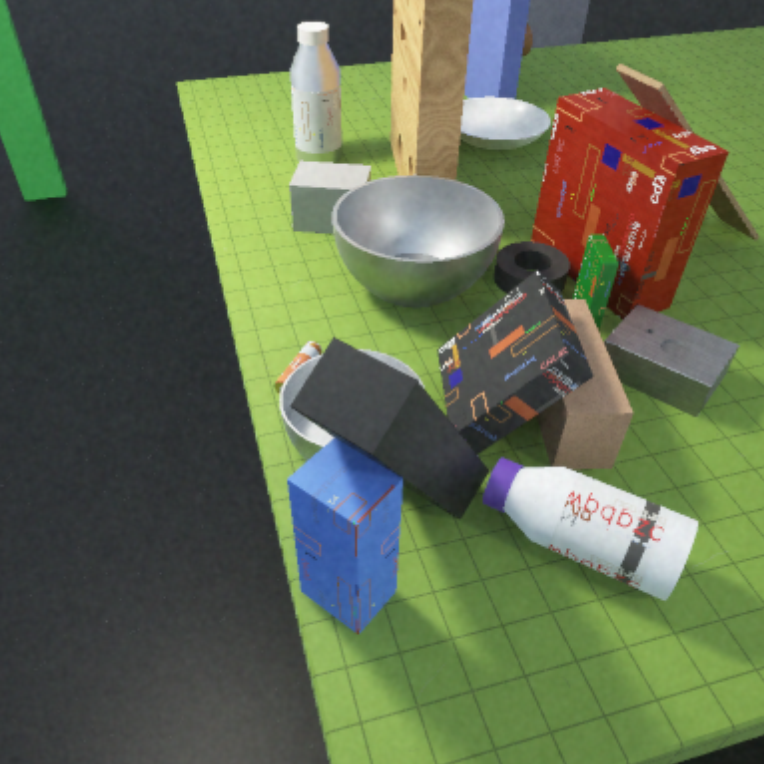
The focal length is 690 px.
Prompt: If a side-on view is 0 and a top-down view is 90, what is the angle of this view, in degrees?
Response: 42

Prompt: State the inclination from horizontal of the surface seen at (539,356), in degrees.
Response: 48

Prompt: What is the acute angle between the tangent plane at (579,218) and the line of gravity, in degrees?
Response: 0

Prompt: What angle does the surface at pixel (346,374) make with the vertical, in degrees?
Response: 57

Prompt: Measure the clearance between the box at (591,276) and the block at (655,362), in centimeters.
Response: 2

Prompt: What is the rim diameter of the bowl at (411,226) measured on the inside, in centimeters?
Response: 13

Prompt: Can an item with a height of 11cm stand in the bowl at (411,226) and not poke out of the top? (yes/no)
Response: no

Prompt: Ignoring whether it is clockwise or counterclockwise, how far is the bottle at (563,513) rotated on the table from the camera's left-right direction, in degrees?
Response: 30

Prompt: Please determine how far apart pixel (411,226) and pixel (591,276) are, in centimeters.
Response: 17

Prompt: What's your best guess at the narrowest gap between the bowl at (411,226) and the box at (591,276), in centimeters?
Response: 7

